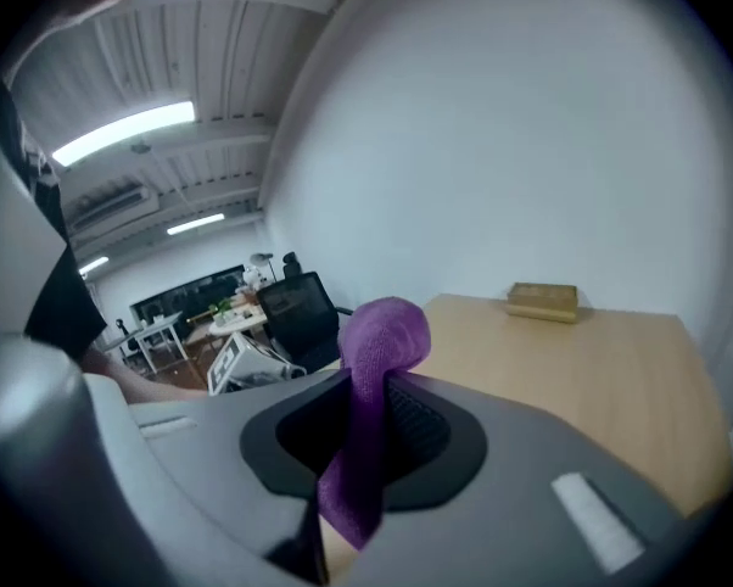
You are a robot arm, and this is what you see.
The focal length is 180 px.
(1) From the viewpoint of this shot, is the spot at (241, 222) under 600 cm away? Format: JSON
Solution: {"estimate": true}
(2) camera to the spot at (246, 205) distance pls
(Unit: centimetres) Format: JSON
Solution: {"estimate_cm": 368.4}
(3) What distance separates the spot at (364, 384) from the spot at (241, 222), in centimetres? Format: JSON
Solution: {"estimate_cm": 488.4}
